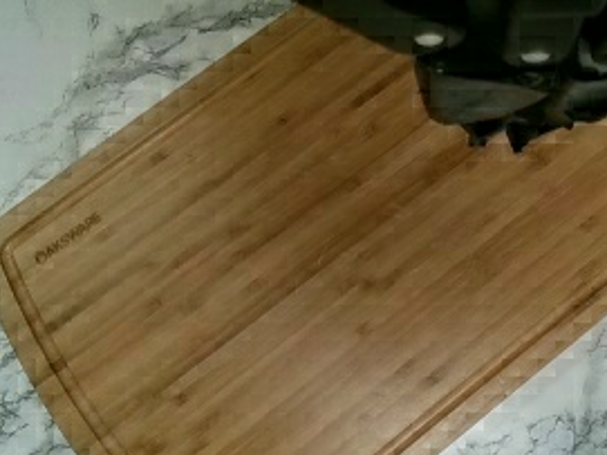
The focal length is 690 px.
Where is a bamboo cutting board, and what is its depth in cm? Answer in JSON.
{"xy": [341, 279], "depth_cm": 44.4}
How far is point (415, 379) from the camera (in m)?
0.432
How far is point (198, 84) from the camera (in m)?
0.472
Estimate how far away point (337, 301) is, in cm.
44.1
